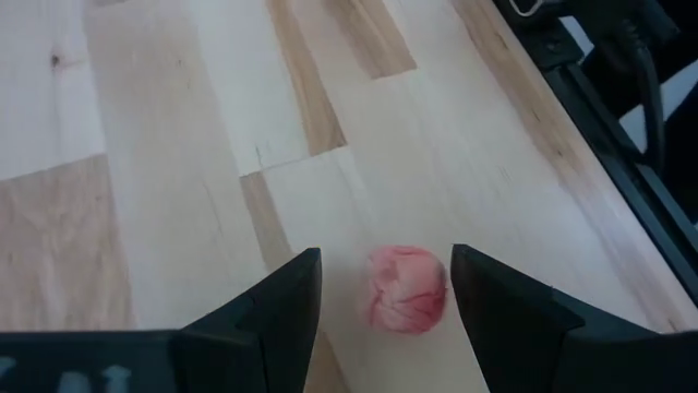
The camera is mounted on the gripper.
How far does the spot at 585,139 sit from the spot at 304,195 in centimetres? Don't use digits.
Twelve centimetres.
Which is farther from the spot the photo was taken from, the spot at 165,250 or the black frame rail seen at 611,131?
The black frame rail seen at 611,131.
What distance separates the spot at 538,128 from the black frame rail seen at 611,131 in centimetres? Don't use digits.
Three centimetres.
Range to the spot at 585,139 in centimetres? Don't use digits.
Fifteen centimetres.
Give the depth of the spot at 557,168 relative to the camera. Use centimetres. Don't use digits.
Fourteen centimetres.
